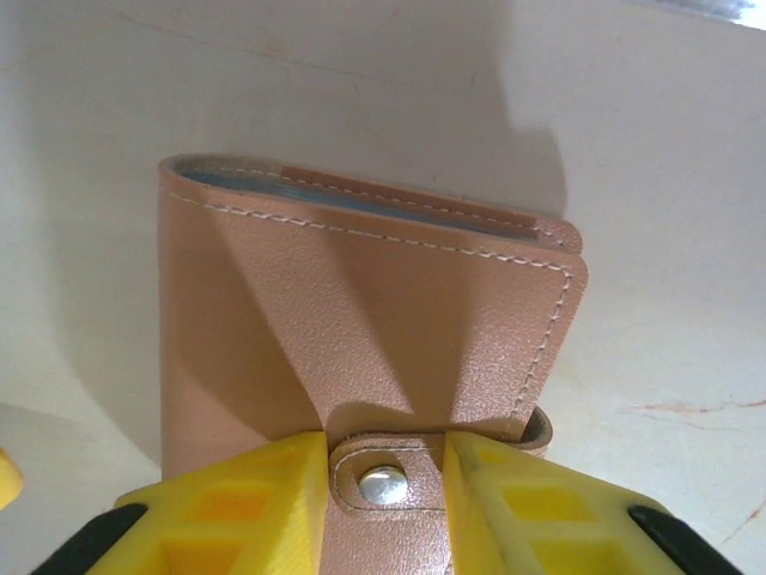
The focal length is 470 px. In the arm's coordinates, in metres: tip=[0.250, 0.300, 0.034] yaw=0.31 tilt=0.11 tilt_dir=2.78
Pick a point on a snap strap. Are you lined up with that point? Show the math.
Snap strap: at (382, 483)
Going straight down, the gripper lands at: (387, 455)
Gap right in the image ≈ -0.001 m
Gap up in the image ≈ -0.002 m
Image right, in the arm's axes = (cos(yaw), sin(yaw)) = (cos(0.31), sin(0.31)) = (0.952, 0.305)
Image up, in the arm's axes = (-sin(yaw), cos(yaw)) = (-0.305, 0.952)
Move = gap right × image right + gap up × image up = -0.001 × (0.952, 0.305) + (-0.002) × (-0.305, 0.952) = (0.000, -0.002) m
Target = tip + move = (0.250, 0.300) + (0.000, -0.002) = (0.250, 0.298) m
Distance to move = √(0.000² + (-0.002)²) = 0.002 m
Lined up (within 0.02 m)? 0.002 < 0.02, so yes
